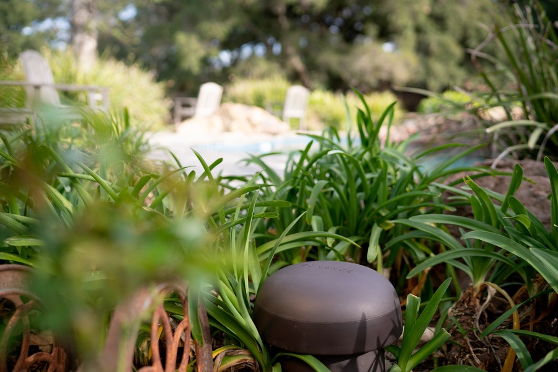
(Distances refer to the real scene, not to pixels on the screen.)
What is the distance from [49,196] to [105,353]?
85 cm

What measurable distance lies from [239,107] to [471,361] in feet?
33.3

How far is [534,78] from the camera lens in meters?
2.62

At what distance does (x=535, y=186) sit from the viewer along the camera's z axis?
2.08 m

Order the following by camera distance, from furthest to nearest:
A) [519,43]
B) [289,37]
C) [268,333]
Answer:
[289,37] → [519,43] → [268,333]

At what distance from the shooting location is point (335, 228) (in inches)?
68.3

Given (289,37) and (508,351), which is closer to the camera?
(508,351)

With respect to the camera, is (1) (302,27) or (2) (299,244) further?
(1) (302,27)

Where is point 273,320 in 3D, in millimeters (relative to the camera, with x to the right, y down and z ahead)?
(-13, 322, 1145)

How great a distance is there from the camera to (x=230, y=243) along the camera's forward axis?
130 centimetres

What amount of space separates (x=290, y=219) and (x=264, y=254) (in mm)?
244

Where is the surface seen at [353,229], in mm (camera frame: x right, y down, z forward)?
(288, 166, 1835)

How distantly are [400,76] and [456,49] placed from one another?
305cm

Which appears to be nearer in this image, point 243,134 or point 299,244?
point 299,244

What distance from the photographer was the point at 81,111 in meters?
1.56

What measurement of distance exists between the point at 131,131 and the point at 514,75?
2.19 m

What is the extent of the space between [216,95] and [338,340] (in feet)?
37.5

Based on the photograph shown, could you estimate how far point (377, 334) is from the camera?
3.70 ft

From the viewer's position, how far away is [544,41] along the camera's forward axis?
8.64 ft

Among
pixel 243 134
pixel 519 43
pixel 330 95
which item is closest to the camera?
pixel 519 43

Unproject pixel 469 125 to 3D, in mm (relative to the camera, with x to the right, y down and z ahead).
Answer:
(1508, -478, 3770)

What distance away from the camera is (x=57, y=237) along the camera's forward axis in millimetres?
399

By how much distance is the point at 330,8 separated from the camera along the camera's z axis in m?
18.4
